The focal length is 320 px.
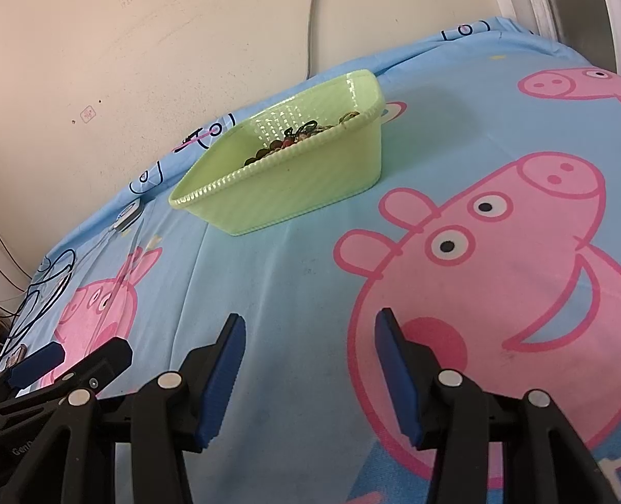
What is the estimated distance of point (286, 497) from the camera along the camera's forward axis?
9.3cm

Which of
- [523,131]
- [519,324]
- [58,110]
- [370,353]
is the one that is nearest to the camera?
[519,324]

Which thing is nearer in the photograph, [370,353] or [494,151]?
[370,353]

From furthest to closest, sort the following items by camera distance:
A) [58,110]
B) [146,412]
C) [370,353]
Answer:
[58,110] → [370,353] → [146,412]

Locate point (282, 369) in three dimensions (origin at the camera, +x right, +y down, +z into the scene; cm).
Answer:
(-1.3, 5.4, 13.7)

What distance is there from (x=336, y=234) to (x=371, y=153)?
2.15 inches

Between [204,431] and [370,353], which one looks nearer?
[204,431]

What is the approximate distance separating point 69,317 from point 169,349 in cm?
25.3

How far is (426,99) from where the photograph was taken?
27.4 cm

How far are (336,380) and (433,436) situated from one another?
0.062m

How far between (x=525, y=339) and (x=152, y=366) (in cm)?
20.3

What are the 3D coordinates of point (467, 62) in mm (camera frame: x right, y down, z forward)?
(199, -236, 308)

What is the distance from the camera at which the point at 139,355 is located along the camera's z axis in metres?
0.190

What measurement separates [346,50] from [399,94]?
0.166m

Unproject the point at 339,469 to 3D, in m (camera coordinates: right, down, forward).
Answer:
(0.010, 0.079, 0.094)

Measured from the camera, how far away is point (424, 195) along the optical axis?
175mm

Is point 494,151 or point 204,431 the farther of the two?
point 494,151

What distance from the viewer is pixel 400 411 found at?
81 mm

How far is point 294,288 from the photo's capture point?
0.172 metres

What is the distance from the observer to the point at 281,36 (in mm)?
395

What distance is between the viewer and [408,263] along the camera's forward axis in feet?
0.480

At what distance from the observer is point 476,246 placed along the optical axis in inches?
5.23

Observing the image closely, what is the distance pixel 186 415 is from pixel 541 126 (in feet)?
0.821
